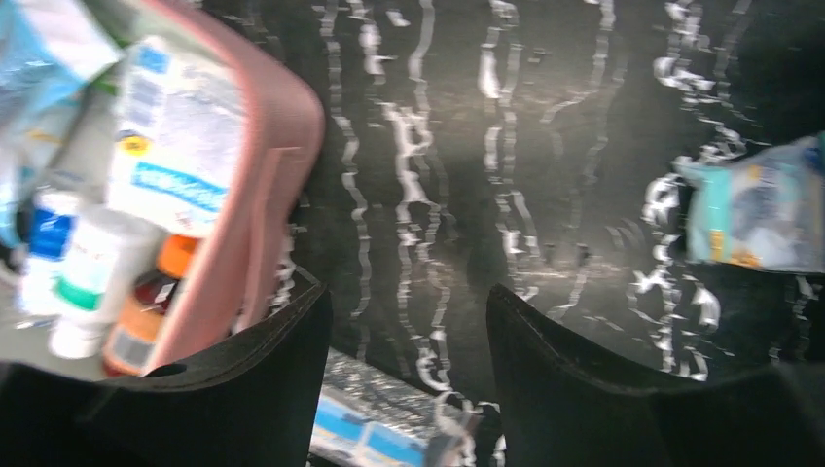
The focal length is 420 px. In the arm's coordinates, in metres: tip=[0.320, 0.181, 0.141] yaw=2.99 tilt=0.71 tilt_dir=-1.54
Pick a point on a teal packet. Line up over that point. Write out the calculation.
Teal packet: at (754, 214)
Spot straight below the gripper: (428, 230)
Gap right in the picture ≈ 0.181 m
Gap up in the picture ≈ 0.014 m
Picture right, in the arm's axes = (cos(yaw), sin(yaw)) = (cos(2.99), sin(2.99)) = (-0.989, 0.151)
Picture up, in the arm's axes = (-sin(yaw), cos(yaw)) = (-0.151, -0.989)
Move = gap right × picture right + gap up × picture up = 0.181 × (-0.989, 0.151) + 0.014 × (-0.151, -0.989) = (-0.181, 0.013) m
Goal = tip + move = (0.320, 0.181) + (-0.181, 0.013) = (0.139, 0.194) m
Distance to move = √((-0.181)² + 0.013²) = 0.181 m
Lined up before the move (within 0.02 m)? 0.181 ≥ 0.02, so no
